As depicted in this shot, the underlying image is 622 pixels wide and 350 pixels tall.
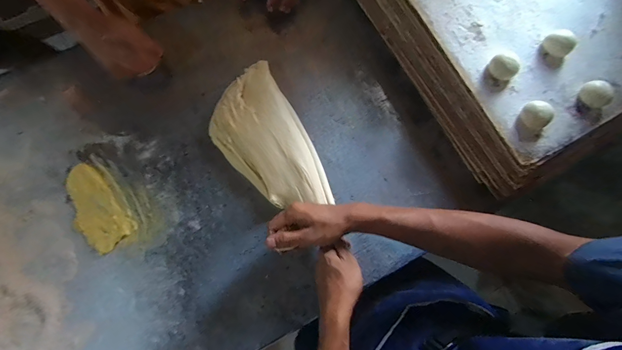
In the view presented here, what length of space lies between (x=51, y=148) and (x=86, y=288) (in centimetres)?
24.7

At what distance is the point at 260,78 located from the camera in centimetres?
55.0

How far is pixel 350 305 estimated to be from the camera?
388mm

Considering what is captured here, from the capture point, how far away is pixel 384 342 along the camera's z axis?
43.7 centimetres

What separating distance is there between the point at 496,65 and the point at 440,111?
0.111 m

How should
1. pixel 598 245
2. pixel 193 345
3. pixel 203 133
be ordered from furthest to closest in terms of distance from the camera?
pixel 203 133 → pixel 193 345 → pixel 598 245

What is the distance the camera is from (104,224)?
0.496 m

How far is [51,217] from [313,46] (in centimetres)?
55.1

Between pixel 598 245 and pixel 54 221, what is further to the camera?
pixel 54 221

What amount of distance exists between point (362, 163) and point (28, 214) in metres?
0.561

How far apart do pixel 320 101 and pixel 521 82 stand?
333mm

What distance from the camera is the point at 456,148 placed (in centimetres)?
56.8

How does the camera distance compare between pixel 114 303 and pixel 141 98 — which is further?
pixel 141 98

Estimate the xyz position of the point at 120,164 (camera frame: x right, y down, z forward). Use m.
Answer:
(-0.327, -0.017, 0.521)

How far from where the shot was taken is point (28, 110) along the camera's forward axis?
54.1 centimetres

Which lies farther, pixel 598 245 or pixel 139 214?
pixel 139 214

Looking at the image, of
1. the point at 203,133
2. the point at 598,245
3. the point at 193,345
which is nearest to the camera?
the point at 598,245

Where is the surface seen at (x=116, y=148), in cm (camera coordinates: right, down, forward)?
(-33.7, -4.6, 52.7)

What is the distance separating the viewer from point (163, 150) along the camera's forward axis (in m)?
0.532

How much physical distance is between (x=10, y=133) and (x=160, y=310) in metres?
0.406

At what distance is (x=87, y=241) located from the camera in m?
0.492

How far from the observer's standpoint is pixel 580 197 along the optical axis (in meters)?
0.855

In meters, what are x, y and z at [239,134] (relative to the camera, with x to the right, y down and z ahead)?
(-0.121, -0.069, 0.516)
